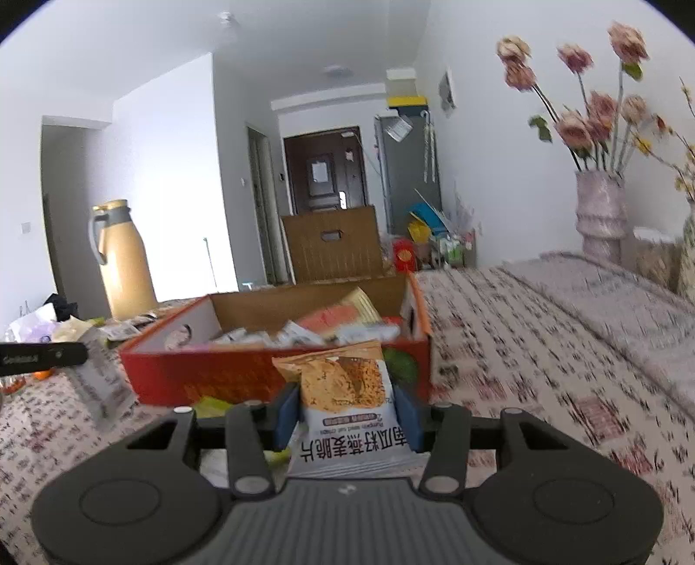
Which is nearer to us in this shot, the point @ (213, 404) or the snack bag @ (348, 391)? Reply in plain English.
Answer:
Going with the snack bag.
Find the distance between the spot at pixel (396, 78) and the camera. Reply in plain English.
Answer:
Somewhere near 3.07 m.
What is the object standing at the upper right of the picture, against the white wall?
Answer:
It is a pale pink vase holding pink and cream flowers.
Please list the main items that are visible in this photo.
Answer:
Gripper, small packets, cardboard box, patterned tablecloth, yellow jug, vase of flowers, brown door.
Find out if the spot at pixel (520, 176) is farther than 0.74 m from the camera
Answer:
Yep.
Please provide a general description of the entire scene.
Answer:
The photo shows an indoor room with white walls and a table covered by a patterned cloth. A black gripper in the foreground holds a small packet in front of an open red cardboard box containing various packages. A vase of flowers stands on the right, a yellow jug stands on the left, and a dark brown door is visible in the background.
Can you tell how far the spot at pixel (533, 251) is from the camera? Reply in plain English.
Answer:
Somewhere near 1.16 m.
